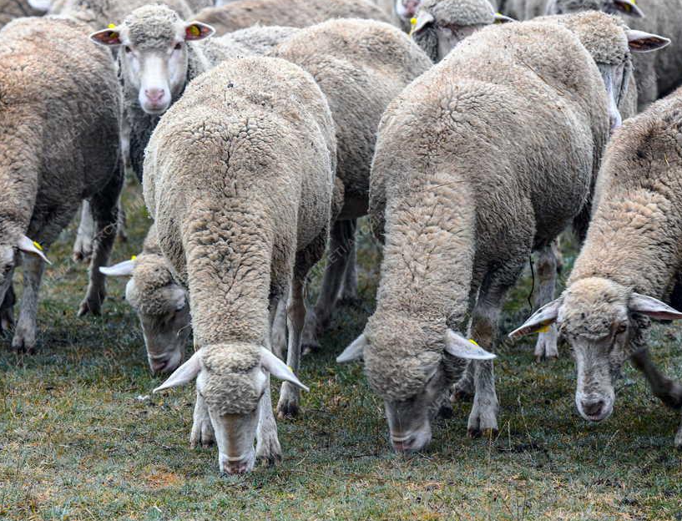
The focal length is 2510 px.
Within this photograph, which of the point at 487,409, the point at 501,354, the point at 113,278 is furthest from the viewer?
the point at 113,278

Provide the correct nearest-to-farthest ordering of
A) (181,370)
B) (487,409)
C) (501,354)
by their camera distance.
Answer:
(181,370) < (487,409) < (501,354)

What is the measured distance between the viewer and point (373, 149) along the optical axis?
15.6 metres

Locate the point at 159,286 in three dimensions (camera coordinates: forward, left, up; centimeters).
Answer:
(1465, 106, -15)

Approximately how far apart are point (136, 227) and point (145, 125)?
475 cm

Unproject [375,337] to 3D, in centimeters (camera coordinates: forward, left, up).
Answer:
(1209, -16, -37)

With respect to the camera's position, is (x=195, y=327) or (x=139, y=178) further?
(x=139, y=178)

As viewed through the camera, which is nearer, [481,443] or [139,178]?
[481,443]

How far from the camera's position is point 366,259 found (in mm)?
21048

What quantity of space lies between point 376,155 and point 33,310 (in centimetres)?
371

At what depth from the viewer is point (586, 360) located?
11.8 meters

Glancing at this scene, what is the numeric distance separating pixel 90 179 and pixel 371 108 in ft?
7.73

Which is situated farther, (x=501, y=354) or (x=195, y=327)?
(x=501, y=354)

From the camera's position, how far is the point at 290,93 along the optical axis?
13504 millimetres

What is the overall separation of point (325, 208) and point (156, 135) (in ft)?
3.23

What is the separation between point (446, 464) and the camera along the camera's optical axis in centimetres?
1233

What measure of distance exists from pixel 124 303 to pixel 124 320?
30.5 inches

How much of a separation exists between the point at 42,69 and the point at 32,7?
769 centimetres

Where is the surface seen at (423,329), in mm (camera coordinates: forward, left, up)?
(11948, -393, -327)

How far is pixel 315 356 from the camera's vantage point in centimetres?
1656

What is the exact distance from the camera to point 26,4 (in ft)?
81.8

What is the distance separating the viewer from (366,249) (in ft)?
71.0

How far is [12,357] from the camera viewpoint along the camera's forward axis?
16.1 meters
